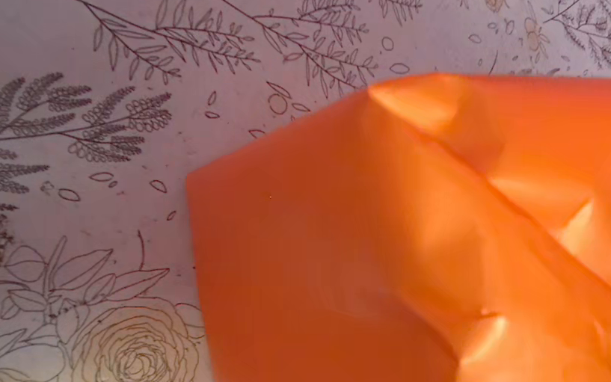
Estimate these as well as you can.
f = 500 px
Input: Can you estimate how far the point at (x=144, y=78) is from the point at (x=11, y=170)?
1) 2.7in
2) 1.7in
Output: 2)
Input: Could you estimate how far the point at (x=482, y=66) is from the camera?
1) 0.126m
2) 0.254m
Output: 2)
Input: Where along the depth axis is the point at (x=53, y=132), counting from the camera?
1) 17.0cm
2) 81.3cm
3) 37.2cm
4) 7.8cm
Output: 1)
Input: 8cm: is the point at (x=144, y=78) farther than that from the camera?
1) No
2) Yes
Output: 2)
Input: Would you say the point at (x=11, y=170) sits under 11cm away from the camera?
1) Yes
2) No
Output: 2)
